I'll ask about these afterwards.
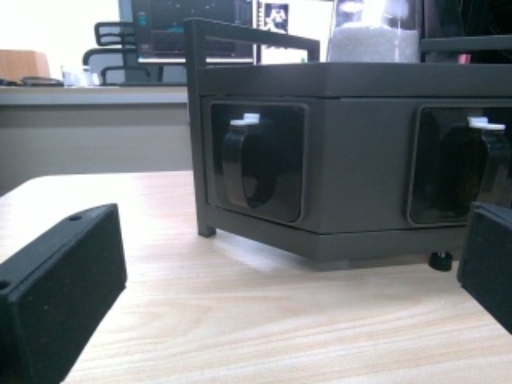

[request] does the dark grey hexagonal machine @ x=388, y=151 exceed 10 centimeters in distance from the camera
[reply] yep
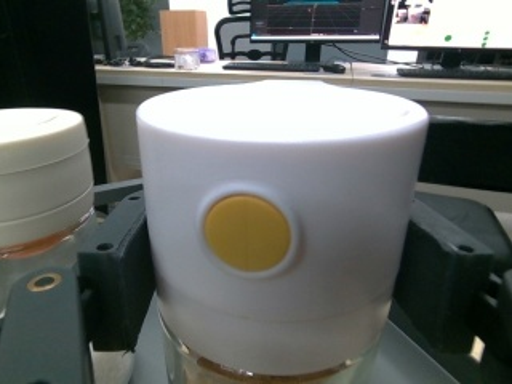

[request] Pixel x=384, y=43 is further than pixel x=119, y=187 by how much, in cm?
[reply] 124.0
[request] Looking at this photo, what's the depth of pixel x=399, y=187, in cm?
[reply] 6.8
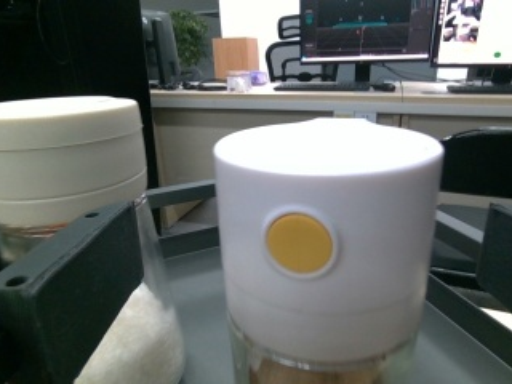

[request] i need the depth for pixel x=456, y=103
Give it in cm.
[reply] 123.9
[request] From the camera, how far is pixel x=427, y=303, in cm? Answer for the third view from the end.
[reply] 22.2
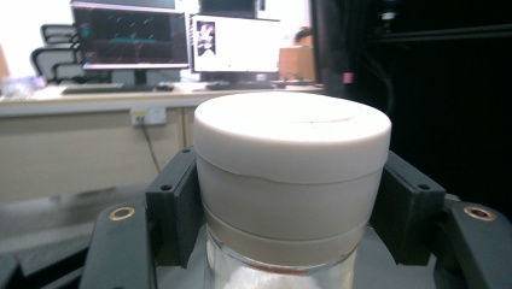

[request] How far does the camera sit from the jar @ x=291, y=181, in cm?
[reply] 6.1
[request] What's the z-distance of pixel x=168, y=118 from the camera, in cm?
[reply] 144.8
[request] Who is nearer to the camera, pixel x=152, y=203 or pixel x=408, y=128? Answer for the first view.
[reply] pixel x=408, y=128
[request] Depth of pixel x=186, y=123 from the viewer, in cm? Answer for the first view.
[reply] 158.8
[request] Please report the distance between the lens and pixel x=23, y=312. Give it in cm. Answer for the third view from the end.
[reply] 5.9
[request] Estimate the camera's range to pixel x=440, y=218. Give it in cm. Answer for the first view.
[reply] 25.1
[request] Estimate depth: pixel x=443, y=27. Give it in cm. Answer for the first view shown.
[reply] 136.9
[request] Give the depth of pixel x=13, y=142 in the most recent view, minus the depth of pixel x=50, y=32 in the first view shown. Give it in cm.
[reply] -205.5
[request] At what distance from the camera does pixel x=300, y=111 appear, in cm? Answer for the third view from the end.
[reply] 7.1
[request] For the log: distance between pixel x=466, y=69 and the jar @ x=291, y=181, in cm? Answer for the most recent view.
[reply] 143.5
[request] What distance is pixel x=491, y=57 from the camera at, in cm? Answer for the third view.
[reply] 138.1
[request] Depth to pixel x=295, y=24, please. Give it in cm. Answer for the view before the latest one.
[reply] 229.9
